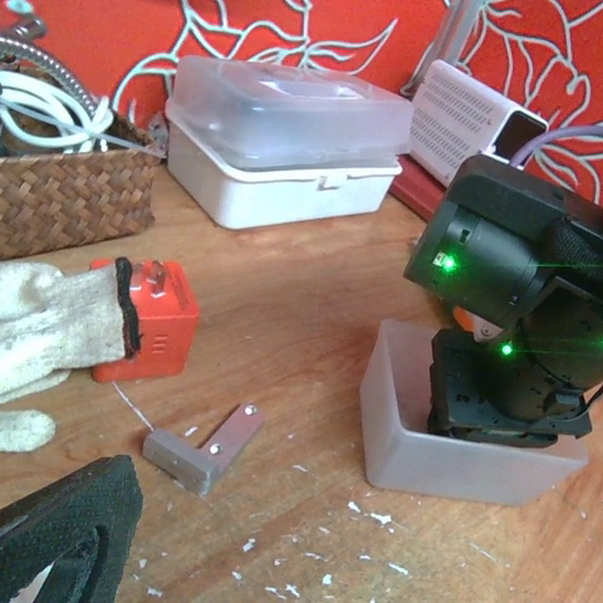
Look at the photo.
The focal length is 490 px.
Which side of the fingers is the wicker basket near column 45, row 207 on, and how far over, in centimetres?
24.6cm to the left or so.
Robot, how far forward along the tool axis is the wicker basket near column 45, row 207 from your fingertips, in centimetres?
28.7cm ahead.
